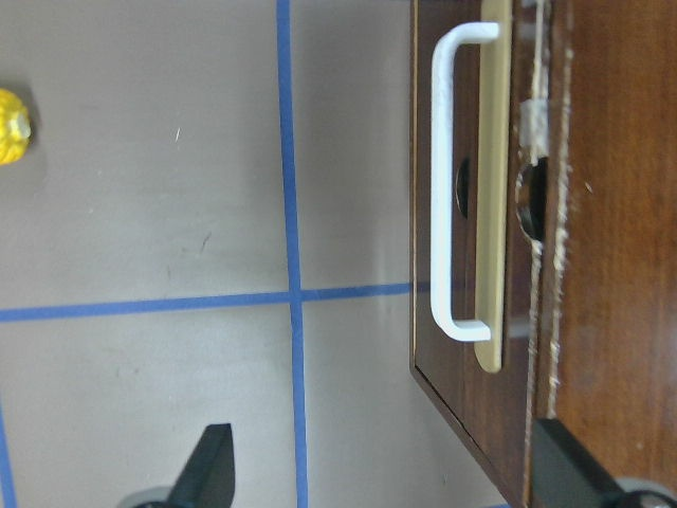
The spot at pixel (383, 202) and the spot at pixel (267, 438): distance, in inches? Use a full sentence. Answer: The spot at pixel (267, 438) lies at a distance from the spot at pixel (383, 202) of about 8.8 in.
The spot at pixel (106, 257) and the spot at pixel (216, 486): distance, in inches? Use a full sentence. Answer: The spot at pixel (216, 486) lies at a distance from the spot at pixel (106, 257) of about 11.2 in.
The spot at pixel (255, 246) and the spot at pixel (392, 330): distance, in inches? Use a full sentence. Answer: The spot at pixel (392, 330) lies at a distance from the spot at pixel (255, 246) of about 5.5 in.
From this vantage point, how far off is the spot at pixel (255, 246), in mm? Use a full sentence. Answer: The spot at pixel (255, 246) sits 387 mm from the camera.
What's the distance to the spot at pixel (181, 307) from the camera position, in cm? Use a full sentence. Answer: The distance from the camera to the spot at pixel (181, 307) is 38.3 cm.
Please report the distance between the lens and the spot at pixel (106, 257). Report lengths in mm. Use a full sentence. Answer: From the lens, the spot at pixel (106, 257) is about 364 mm away.
